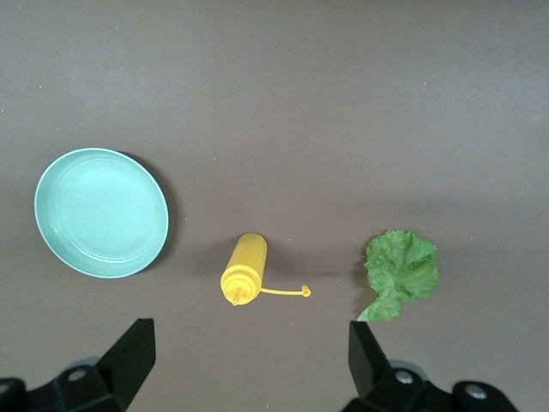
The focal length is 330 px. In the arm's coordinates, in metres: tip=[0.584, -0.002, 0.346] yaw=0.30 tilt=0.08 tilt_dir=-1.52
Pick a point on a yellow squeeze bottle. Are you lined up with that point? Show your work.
Yellow squeeze bottle: pixel (243, 275)
Going straight down, the gripper lands at: (271, 202)
Gap right in the picture ≈ -0.030 m
Gap up in the picture ≈ -0.056 m
Picture right, in the arm's axes = (cos(yaw), sin(yaw)) = (cos(0.30), sin(0.30)) = (0.955, 0.296)
Picture up, in the arm's axes = (-sin(yaw), cos(yaw)) = (-0.296, 0.955)
Move = gap right × picture right + gap up × picture up = -0.030 × (0.955, 0.296) + (-0.056) × (-0.296, 0.955) = (-0.012, -0.062) m
Target = tip + move = (0.584, -0.002) + (-0.012, -0.062) = (0.572, -0.064) m
Length of the move = √((-0.012)² + (-0.062)²) = 0.063 m
Lined up (within 0.02 m)? 0.063 ≥ 0.02, so no
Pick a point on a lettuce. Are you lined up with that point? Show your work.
Lettuce: pixel (401, 259)
Going straight down, the gripper lands at: (271, 202)
Gap right in the picture ≈ 0.198 m
Gap up in the picture ≈ -0.091 m
Picture right, in the arm's axes = (cos(yaw), sin(yaw)) = (cos(0.30), sin(0.30)) = (0.955, 0.296)
Picture up, in the arm's axes = (-sin(yaw), cos(yaw)) = (-0.296, 0.955)
Move = gap right × picture right + gap up × picture up = 0.198 × (0.955, 0.296) + (-0.091) × (-0.296, 0.955) = (0.216, -0.028) m
Target = tip + move = (0.584, -0.002) + (0.216, -0.028) = (0.800, -0.030) m
Length of the move = √(0.216² + (-0.028)²) = 0.218 m
Lined up (within 0.02 m)? 0.218 ≥ 0.02, so no
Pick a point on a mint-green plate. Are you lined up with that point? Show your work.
Mint-green plate: pixel (101, 209)
Going straight down, the gripper lands at: (271, 202)
Gap right in the picture ≈ -0.259 m
Gap up in the picture ≈ -0.008 m
Picture right, in the arm's axes = (cos(yaw), sin(yaw)) = (cos(0.30), sin(0.30)) = (0.955, 0.296)
Picture up, in the arm's axes = (-sin(yaw), cos(yaw)) = (-0.296, 0.955)
Move = gap right × picture right + gap up × picture up = -0.259 × (0.955, 0.296) + (-0.008) × (-0.296, 0.955) = (-0.245, -0.084) m
Target = tip + move = (0.584, -0.002) + (-0.245, -0.084) = (0.339, -0.086) m
Length of the move = √((-0.245)² + (-0.084)²) = 0.259 m
Lined up (within 0.02 m)? 0.259 ≥ 0.02, so no
